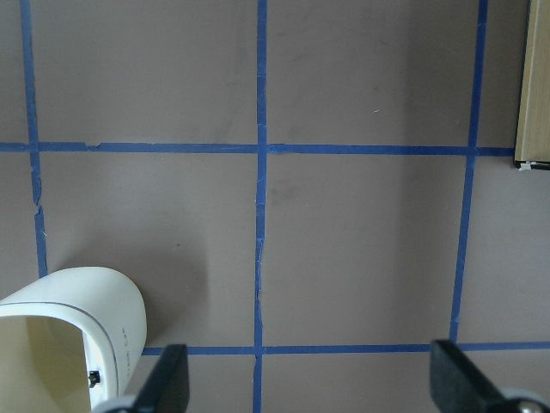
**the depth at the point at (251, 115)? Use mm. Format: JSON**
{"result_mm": 428}

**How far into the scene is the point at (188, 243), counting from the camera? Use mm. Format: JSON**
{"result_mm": 447}

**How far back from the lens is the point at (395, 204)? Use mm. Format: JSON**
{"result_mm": 453}

